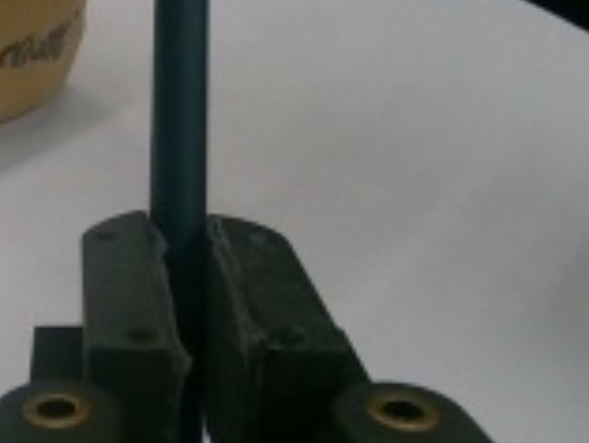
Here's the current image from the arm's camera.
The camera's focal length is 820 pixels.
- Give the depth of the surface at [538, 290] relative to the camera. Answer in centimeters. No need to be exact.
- 33cm or so.
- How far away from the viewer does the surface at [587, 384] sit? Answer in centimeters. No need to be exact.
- Looks like 30cm.
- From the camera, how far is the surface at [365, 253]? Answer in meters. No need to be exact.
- 0.31m or so.
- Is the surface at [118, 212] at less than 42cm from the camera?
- yep
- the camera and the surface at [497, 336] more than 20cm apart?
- yep
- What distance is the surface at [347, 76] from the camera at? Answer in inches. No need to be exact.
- It's 16in away.
